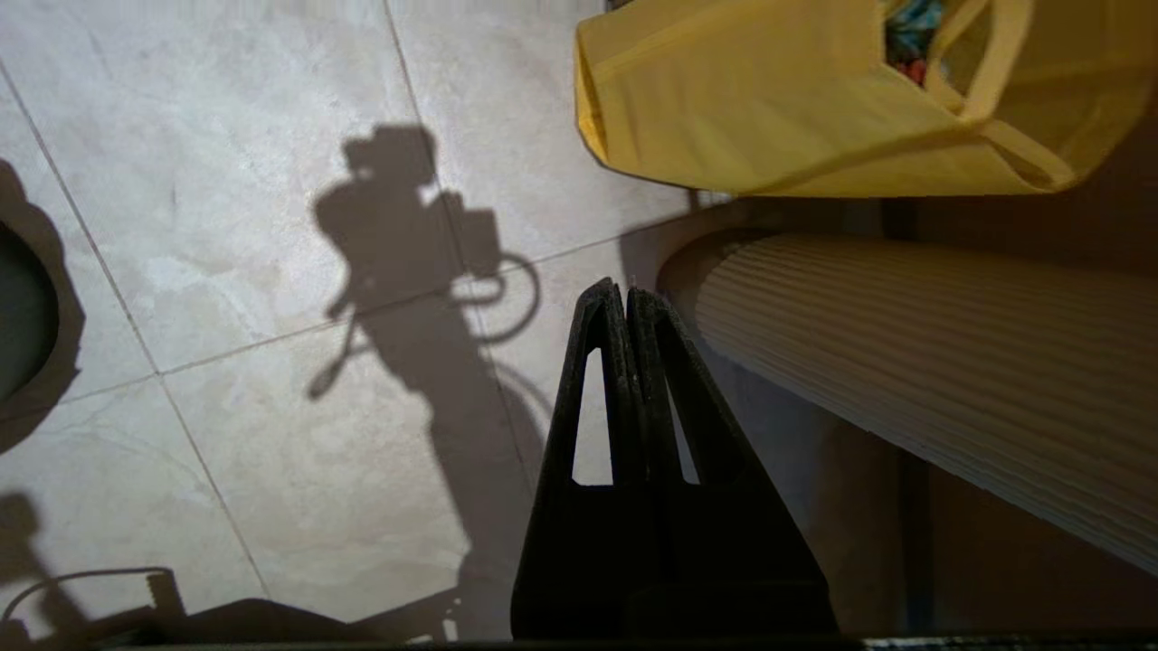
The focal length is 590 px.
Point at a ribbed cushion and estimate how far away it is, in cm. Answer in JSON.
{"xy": [905, 362], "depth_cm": 38.7}
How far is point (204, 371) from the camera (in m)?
0.559
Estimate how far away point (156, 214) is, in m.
0.512
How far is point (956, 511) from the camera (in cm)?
85.4
